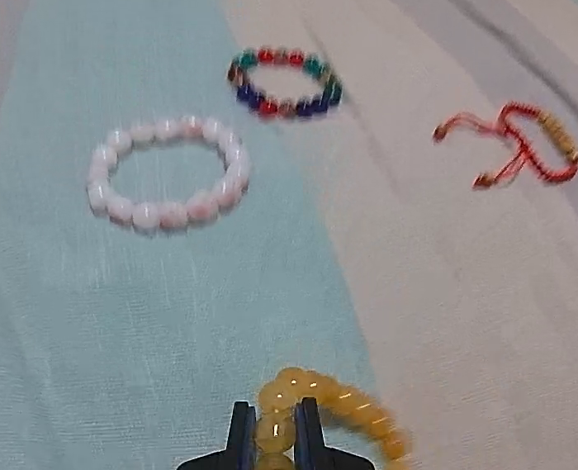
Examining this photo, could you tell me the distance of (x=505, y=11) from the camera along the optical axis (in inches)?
16.12

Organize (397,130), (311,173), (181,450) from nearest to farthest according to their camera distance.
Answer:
(181,450) → (311,173) → (397,130)

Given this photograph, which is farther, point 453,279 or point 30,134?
point 30,134

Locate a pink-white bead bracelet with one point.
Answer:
(168, 174)

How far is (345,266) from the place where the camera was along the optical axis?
7.99 inches

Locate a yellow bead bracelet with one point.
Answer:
(360, 418)

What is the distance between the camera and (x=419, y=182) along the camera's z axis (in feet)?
0.78

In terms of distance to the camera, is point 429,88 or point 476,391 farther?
point 429,88

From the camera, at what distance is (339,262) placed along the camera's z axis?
203 millimetres

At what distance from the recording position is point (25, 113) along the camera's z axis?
24.5 centimetres

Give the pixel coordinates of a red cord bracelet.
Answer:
[525, 141]

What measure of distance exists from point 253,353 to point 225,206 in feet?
0.22

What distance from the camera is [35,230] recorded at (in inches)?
7.74

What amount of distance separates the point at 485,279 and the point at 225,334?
0.11 metres

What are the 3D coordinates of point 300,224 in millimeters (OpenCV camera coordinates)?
(5, -5, 213)

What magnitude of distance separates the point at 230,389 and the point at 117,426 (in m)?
0.04

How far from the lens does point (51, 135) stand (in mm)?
235

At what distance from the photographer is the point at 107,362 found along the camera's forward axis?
0.17m

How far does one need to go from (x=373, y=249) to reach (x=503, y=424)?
0.289 ft

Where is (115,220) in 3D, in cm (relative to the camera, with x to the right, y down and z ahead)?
(-7.2, -0.7, 20.3)

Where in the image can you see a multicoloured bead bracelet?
[286, 83]
